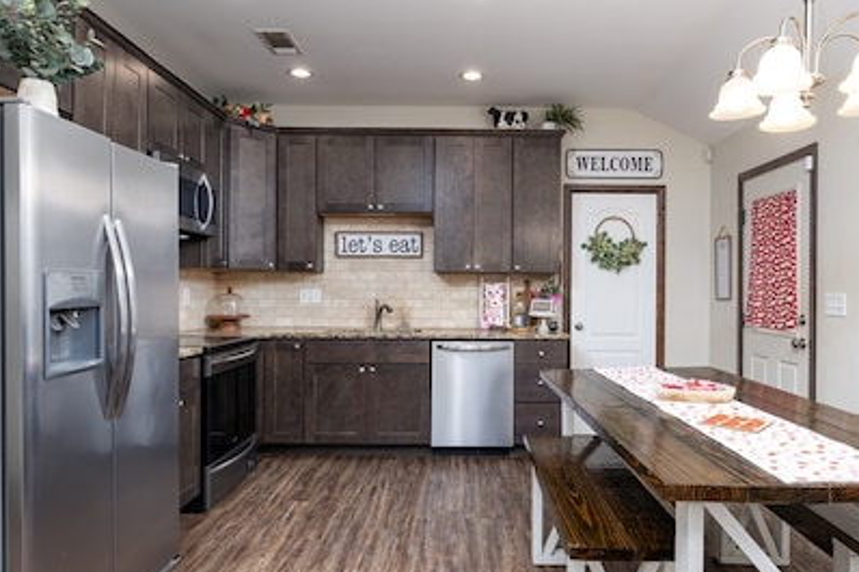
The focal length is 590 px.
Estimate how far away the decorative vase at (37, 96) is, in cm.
188.2
